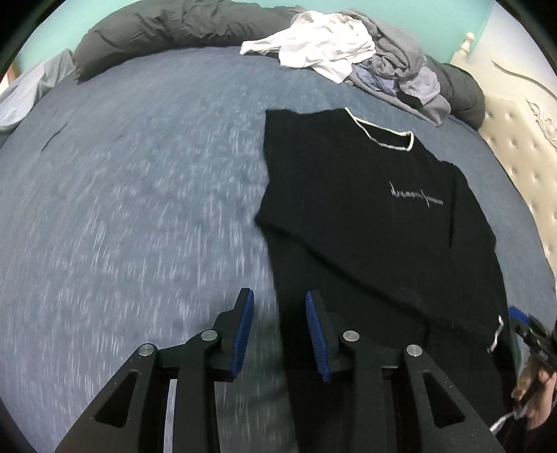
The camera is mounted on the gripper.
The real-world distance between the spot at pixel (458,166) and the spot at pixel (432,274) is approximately 428 millimetres.
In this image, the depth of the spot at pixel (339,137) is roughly 280 millimetres.
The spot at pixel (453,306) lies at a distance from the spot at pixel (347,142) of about 265 millimetres.
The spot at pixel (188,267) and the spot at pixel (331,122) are 287 millimetres apart.
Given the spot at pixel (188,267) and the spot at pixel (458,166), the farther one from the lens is the spot at pixel (458,166).
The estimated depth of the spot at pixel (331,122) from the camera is 293 millimetres.
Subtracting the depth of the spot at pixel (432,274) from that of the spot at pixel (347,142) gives 73 millimetres.
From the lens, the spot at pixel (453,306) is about 189 millimetres away.
